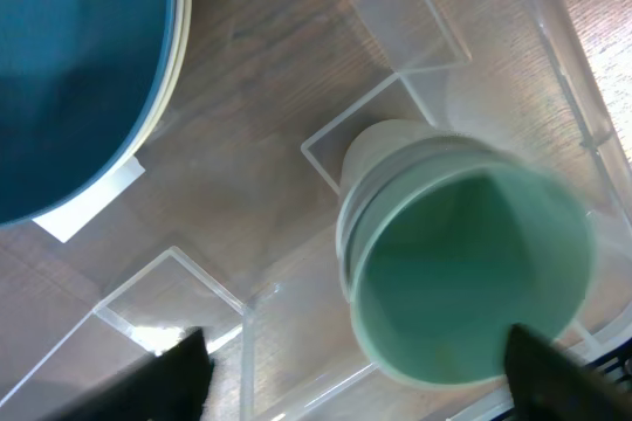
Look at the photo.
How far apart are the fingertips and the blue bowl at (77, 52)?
17.6 centimetres.

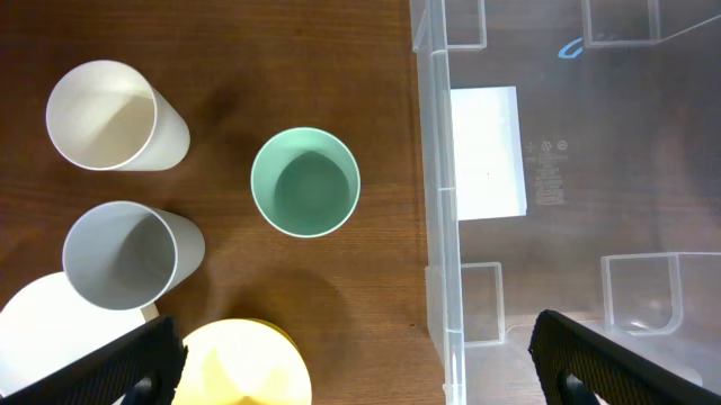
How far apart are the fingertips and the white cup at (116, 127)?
31.6 centimetres.

